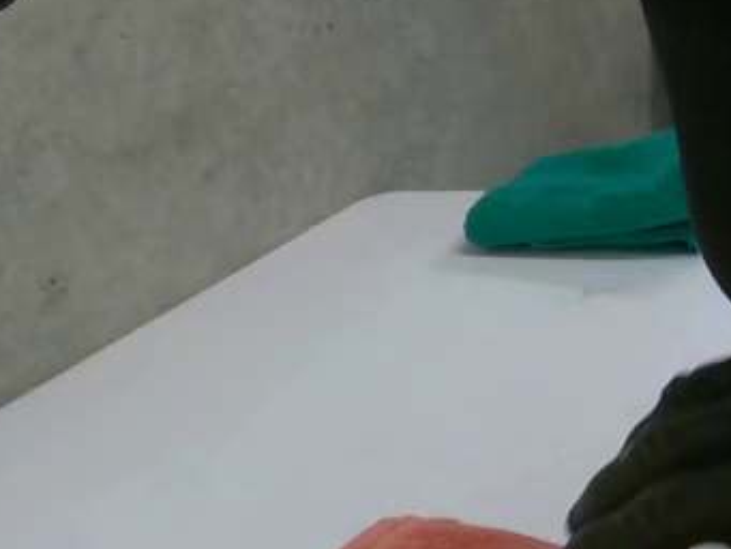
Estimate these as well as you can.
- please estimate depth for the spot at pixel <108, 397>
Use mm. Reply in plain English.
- The range from the camera to the spot at pixel <108, 397> is 659 millimetres.
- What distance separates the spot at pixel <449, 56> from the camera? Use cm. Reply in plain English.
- The distance between the lens and the spot at pixel <449, 56> is 115.5 centimetres.
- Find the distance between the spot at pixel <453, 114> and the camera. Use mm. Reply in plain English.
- Seen from the camera, the spot at pixel <453, 114> lies at a depth of 1174 millimetres.
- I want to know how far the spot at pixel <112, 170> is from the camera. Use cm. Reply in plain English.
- The spot at pixel <112, 170> appears at a camera distance of 75.7 centimetres.
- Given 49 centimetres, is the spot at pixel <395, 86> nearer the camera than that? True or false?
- false
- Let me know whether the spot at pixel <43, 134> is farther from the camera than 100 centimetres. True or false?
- false
